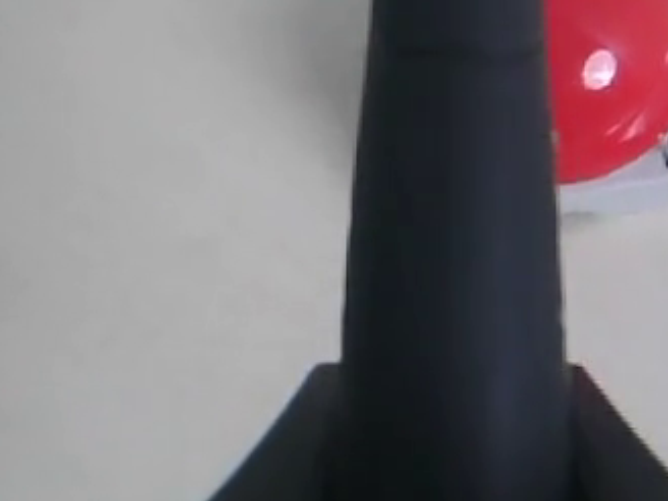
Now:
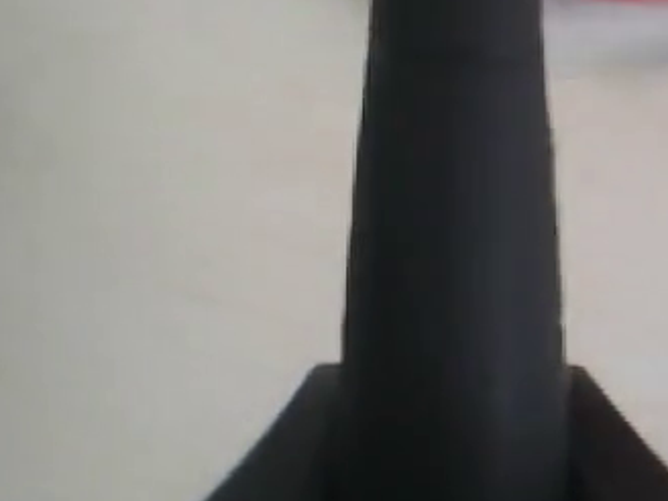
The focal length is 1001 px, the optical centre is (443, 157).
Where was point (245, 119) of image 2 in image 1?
[309, 280]
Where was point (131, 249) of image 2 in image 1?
[219, 378]
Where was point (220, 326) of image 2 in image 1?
hidden
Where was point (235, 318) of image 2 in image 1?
hidden
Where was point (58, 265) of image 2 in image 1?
[165, 388]
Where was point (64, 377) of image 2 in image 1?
[165, 475]
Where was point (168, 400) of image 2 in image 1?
hidden
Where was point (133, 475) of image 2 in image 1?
out of view
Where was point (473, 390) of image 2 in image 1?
on the gripper
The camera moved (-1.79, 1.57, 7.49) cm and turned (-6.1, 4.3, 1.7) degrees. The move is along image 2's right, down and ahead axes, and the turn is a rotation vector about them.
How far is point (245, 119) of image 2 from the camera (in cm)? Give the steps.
Match in image 1: (309, 280)
Lens distortion: small
Without the rotation = (309, 280) rotated by (6.1, -4.3, -1.7) degrees = (235, 179)
Disparity in y = 179 - 119 = 60 px
Pixels from centre = 179 - 157 = 22 px
Depth = (focal length * move down - pixels from centre * move ahead) / disparity = (1001 * 1.57 - 22 * 7.49) / 60 = (1571.57 - 164.78) / 60 = 1406.79 / 60 = 23.4 cm
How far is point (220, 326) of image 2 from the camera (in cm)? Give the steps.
Match in image 1: hidden, so can't triangulate
Depth ~ 22.3 cm
